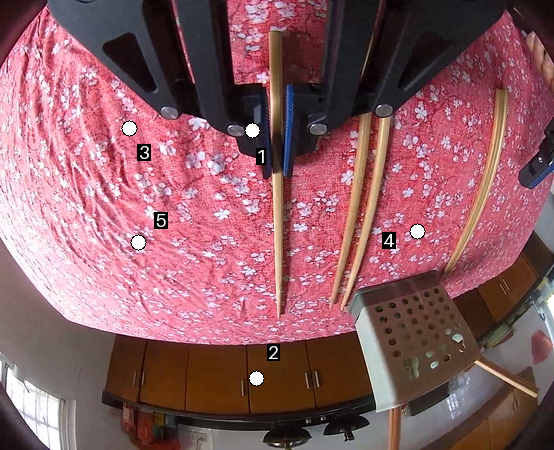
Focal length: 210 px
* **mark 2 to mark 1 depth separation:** 0.926m
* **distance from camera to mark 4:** 0.174m
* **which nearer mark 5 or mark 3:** mark 3
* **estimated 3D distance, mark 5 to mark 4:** 0.253m
